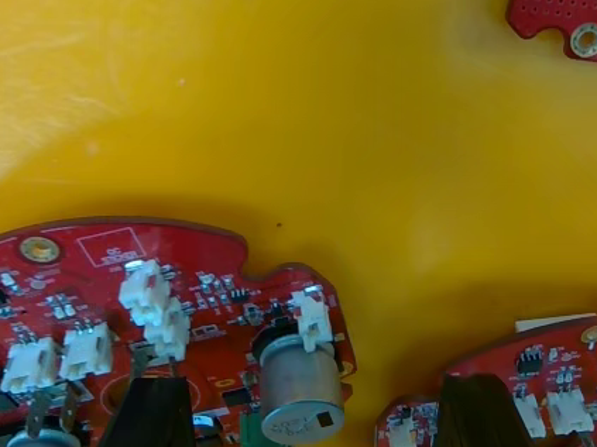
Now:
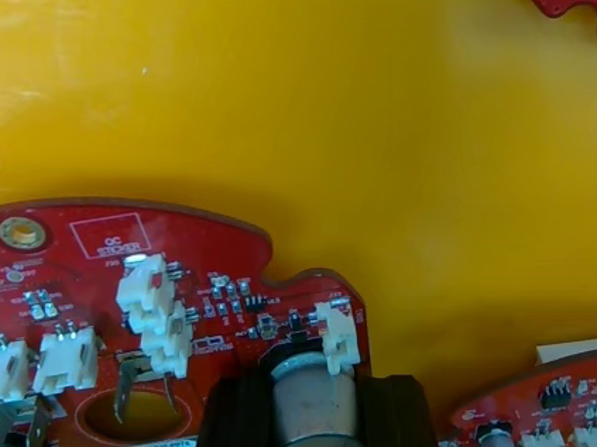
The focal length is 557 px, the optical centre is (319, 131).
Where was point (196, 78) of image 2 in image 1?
[225, 86]
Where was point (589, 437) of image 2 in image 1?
[559, 400]
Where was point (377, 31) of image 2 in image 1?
[378, 49]
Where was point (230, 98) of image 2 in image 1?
[253, 103]
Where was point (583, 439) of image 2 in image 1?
[554, 402]
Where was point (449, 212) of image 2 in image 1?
[438, 202]
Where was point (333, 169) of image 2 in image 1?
[339, 165]
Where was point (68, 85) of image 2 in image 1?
[117, 92]
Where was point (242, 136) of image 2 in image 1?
[262, 135]
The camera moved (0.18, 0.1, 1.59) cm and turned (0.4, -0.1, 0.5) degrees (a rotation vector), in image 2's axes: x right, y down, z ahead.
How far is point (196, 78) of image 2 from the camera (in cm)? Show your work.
Match in image 1: (225, 86)
Lens distortion: small
Without the rotation = (225, 86) rotated by (-0.4, 0.1, -0.5) degrees = (226, 91)
Disparity in x = 226 - 196 = 30 px
Pixels from centre = 226 - 319 = -93 px
Depth = (focal length · move right - pixels from centre · move ahead) / disparity = (557 · 0.18 - (-93) · 1.59) / 30 = (100.26 - (-147.87)) / 30 = 248.13 / 30 = 8.3 cm
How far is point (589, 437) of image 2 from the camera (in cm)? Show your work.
Match in image 1: (559, 400)
Lens distortion: small
Without the rotation = (559, 400) rotated by (-0.4, 0.1, -0.5) degrees = (563, 403)
Disparity in y = 403 - 437 = -34 px
Pixels from centre = 403 - 131 = 272 px
Depth = (focal length · move down - pixels from centre · move ahead) / disparity = (557 · 0.1 - 272 · 1.59) / (-34) = (55.7 - 432.48) / (-34) = -376.78 / (-34) = 11.1 cm
